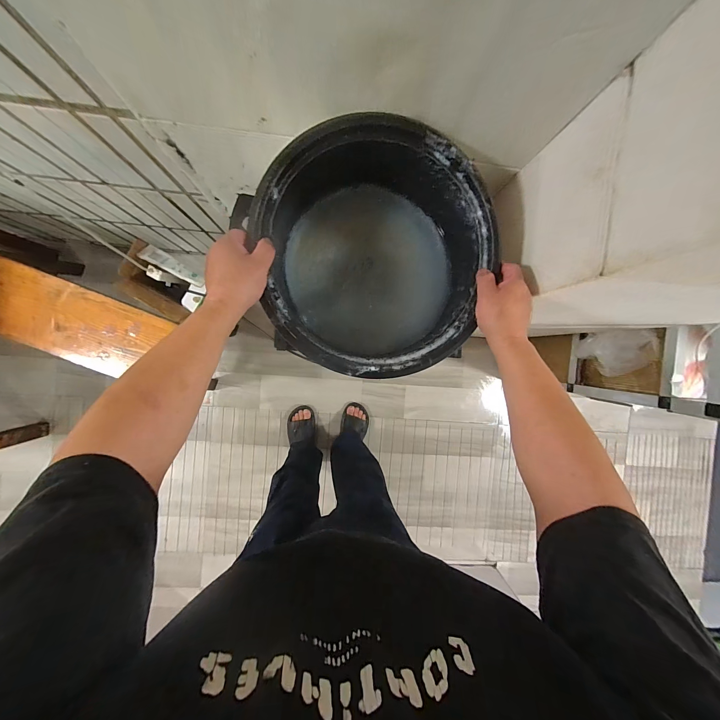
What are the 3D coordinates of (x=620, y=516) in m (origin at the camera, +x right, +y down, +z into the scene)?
(0.236, 0.142, 0.278)

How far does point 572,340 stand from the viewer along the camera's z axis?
908 millimetres

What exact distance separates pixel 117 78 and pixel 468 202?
19.90 inches

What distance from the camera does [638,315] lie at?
71.5 cm

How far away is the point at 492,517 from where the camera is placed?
1.274 meters

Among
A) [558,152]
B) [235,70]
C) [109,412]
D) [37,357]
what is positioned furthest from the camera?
[37,357]

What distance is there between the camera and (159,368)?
1.037 feet

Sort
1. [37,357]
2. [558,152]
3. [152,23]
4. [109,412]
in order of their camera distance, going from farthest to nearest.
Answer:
[37,357] > [558,152] > [152,23] > [109,412]

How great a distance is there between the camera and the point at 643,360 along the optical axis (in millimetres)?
715

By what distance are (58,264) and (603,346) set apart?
181.6 centimetres

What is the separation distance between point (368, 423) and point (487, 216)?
36.51 inches

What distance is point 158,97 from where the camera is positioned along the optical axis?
0.441 meters

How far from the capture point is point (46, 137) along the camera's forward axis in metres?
0.562

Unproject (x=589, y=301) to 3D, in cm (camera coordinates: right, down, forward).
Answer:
(60.0, -15.4, 80.2)

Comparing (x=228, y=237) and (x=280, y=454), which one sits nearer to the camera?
(x=228, y=237)

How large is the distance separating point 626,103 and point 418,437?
3.708 ft

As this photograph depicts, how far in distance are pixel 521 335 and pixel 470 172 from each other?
23.7cm

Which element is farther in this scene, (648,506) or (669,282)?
(648,506)

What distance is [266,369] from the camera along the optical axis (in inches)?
48.58

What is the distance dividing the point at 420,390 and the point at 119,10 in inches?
46.71

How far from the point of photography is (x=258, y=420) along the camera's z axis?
4.057 feet

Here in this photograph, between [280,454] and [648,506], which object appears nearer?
[280,454]

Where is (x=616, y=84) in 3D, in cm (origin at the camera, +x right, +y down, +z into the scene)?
(29.0, -31.2, 34.8)
